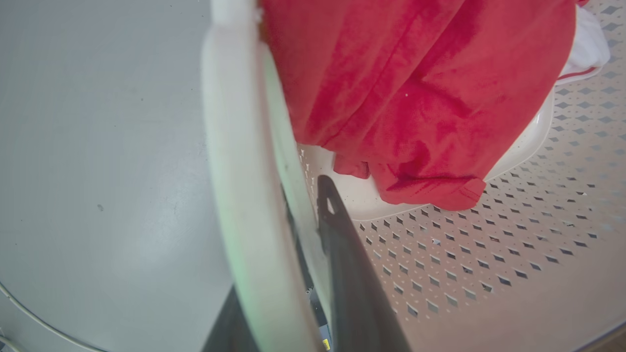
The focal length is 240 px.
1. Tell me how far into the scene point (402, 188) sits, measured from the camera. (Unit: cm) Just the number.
24.6
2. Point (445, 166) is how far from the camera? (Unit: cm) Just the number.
22.7
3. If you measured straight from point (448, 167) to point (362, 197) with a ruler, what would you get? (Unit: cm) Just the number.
8.7
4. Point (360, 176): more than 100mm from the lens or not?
Yep.
